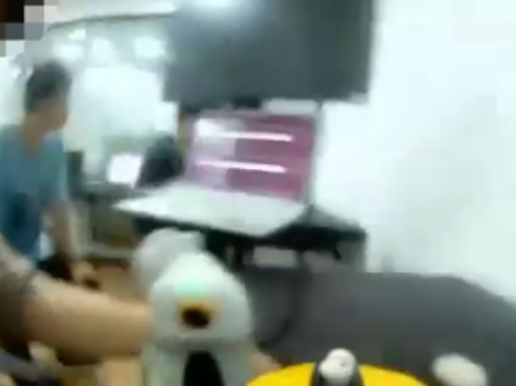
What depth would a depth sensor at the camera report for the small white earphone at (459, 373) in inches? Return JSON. {"result_in": 8.9}
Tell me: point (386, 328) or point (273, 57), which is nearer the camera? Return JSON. {"result": "point (386, 328)"}
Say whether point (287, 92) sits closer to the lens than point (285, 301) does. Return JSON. {"result": false}
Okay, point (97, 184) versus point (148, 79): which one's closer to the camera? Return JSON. {"result": "point (97, 184)"}
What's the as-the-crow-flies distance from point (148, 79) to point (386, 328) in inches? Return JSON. {"result_in": 107.6}
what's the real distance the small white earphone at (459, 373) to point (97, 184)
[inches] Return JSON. {"result_in": 84.7}
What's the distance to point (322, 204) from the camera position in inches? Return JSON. {"result_in": 81.7}
